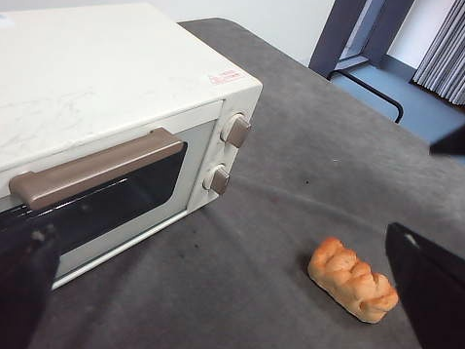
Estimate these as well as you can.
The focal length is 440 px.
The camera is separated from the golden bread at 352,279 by 51.3cm.
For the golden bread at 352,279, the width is 5.8cm.
